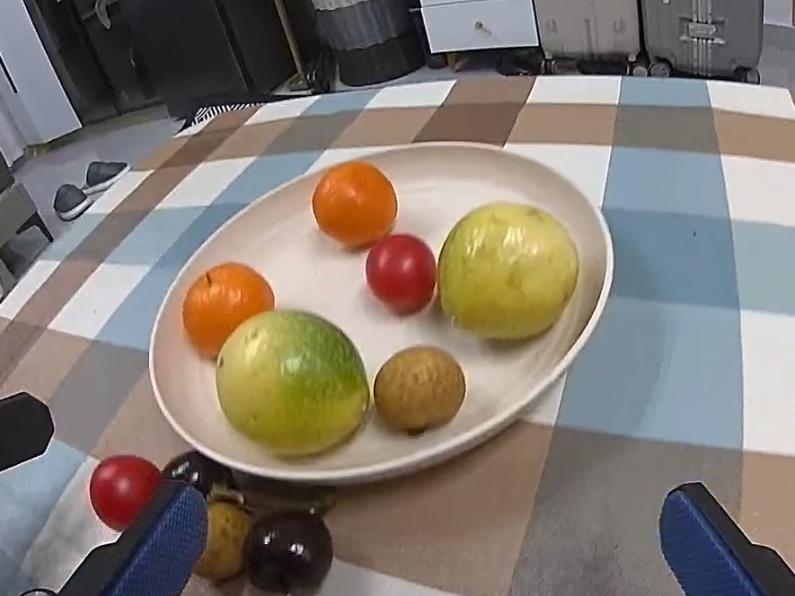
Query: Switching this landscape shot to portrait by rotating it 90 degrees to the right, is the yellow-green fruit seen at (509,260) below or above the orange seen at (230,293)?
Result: below
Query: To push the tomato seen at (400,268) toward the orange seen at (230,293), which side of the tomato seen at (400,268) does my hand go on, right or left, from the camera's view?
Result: right
